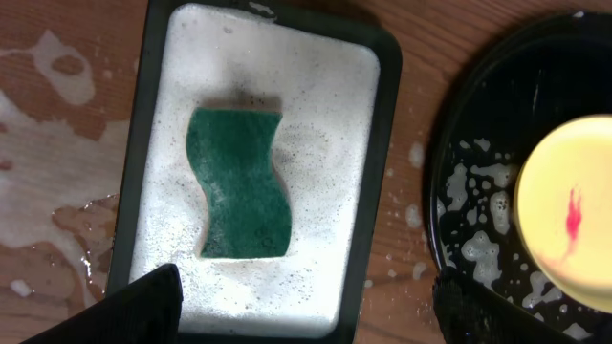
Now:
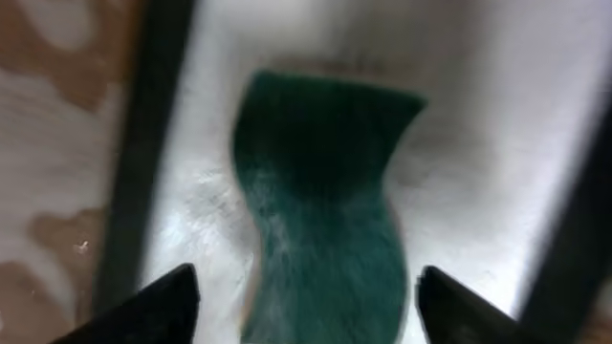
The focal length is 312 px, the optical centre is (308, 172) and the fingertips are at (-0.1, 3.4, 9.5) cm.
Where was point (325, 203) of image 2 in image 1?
[238, 170]
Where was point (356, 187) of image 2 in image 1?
[254, 161]
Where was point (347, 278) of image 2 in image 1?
[255, 210]
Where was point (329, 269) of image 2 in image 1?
[245, 207]
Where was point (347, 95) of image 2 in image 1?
[242, 117]
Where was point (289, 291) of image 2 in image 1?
[225, 223]
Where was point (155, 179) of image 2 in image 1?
[145, 172]
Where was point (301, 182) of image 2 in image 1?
[225, 161]
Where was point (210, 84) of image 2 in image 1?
[171, 118]
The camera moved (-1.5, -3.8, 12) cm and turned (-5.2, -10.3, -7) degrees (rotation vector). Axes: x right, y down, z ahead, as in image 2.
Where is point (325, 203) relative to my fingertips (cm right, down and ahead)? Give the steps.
Match in image 1: (238, 170)
Lens distortion: small
Corrected for the turn = (238, 170) rotated by (5.2, 10.3, 7) degrees = (297, 137)
Shift in y = 137 - 203 = -66 px
Pixels from centre = 137 - 172 = -35 px
Depth = (focal length * move down - pixels from centre * move ahead) / shift = (312 * (-3.8) - (-35) * 12) / (-66) = (-1185.6 - (-420)) / (-66) = -765.6 / (-66) = 11.6 cm
Right of the camera = (x - centre x) * depth / focal length = (325 - 308) * 11.6 / 312 = 0.6 cm
Down from the camera = (y - centre y) * depth / focal length = (203 - 172) * 11.6 / 312 = 1.2 cm
From the fingertips = (right, down, depth) - fingertips = (0.6, 1.2, 11.6) - (-0.1, 3.4, 9.5) = (0.7, -2.2, 2.1) cm
Would closing now pinch that exact spot? no
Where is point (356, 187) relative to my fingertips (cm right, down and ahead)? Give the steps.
Match in image 1: (254, 161)
Lens distortion: small
Corrected for the turn = (254, 161) rotated by (5.2, 10.3, 7) degrees = (314, 130)
Shift in y = 130 - 187 = -57 px
Pixels from centre = 130 - 172 = -42 px
Depth = (focal length * move down - pixels from centre * move ahead) / shift = (312 * (-3.8) - (-42) * 12) / (-57) = (-1185.6 - (-504)) / (-57) = -681.6 / (-57) = 12.0 cm
Right of the camera = (x - centre x) * depth / focal length = (356 - 308) * 12.0 / 312 = 1.8 cm
Down from the camera = (y - centre y) * depth / focal length = (187 - 172) * 12.0 / 312 = 0.6 cm
From the fingertips = (right, down, depth) - fingertips = (1.8, 0.6, 12.0) - (-0.1, 3.4, 9.5) = (1.9, -2.8, 2.5) cm
Would closing now pinch that exact spot? no
